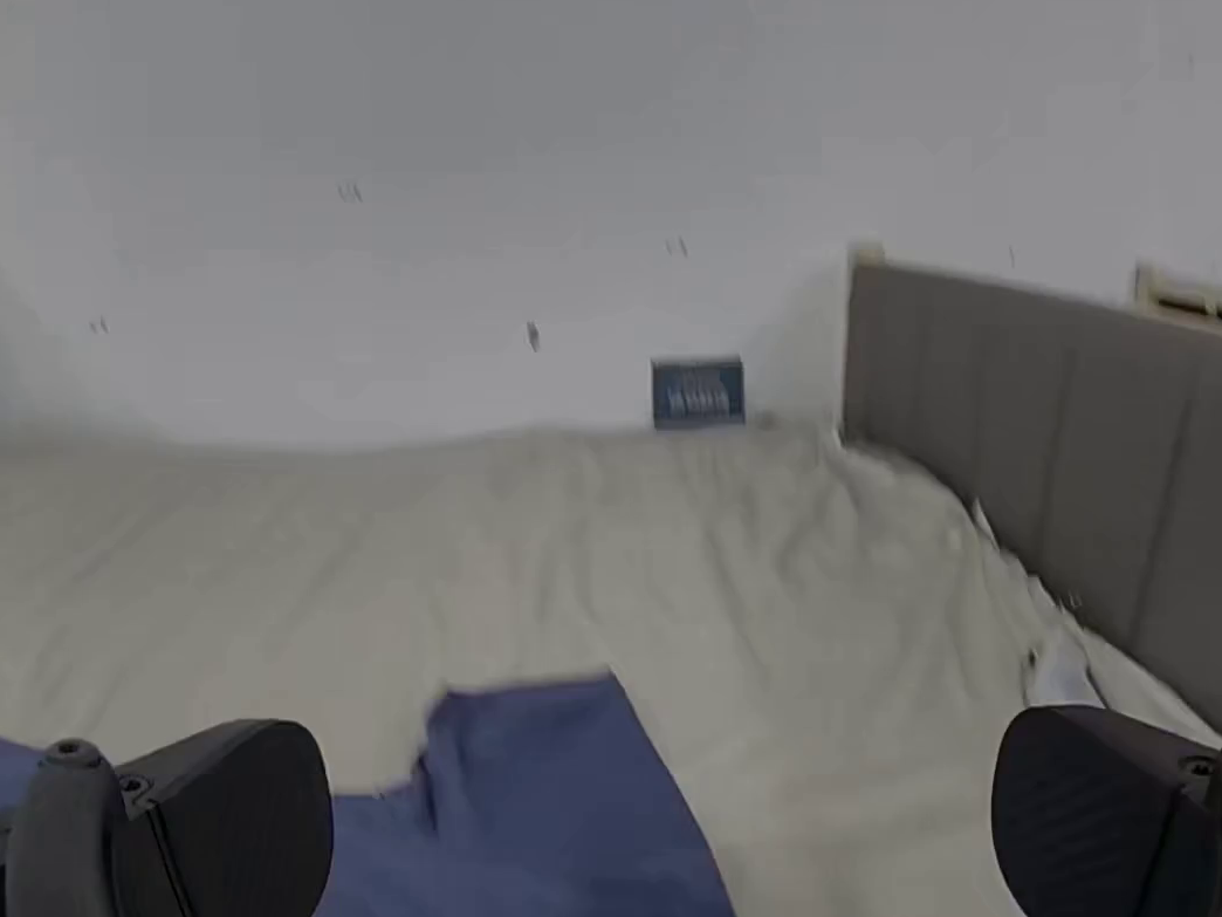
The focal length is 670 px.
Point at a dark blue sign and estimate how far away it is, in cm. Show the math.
Pixel: (691, 396)
Endpoints: (652, 395), (744, 392)
Apparent span = sqrt((744 - 652)^2 + (395 - 392)^2) = 92 px
Actual span: about 18.2 cm
Distance = focal length * actual span / apparent span = 670 * 18.2 / 92 = 132.5 cm
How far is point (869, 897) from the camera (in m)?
0.321
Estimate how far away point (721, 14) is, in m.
1.114
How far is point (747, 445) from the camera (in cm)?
109.5
